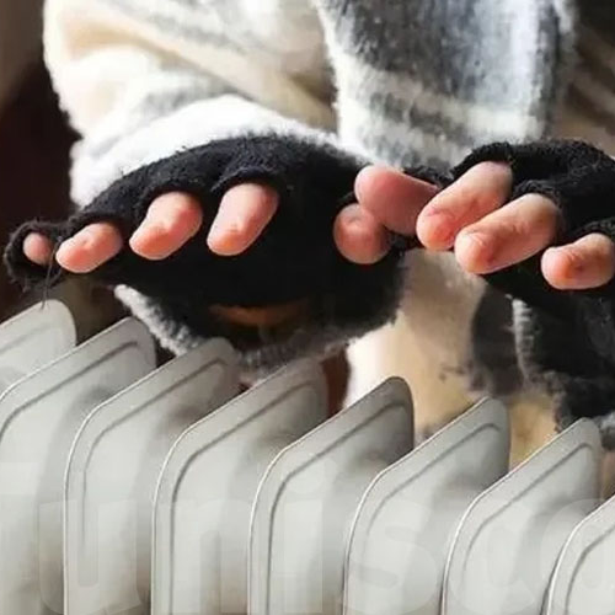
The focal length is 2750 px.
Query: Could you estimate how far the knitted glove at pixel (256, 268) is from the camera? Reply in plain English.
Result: Looks like 1.057 metres.
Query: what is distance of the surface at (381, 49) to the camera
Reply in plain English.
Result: 1.083 metres from the camera.
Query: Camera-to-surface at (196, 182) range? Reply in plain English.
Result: That's 1.025 metres.
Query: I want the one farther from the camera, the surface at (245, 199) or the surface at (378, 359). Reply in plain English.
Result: The surface at (378, 359), I'd say.
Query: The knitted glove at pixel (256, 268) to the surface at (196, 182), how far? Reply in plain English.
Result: Around 0.050 metres, point to point.
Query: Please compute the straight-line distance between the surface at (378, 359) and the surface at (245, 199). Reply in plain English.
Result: It's about 0.185 metres.
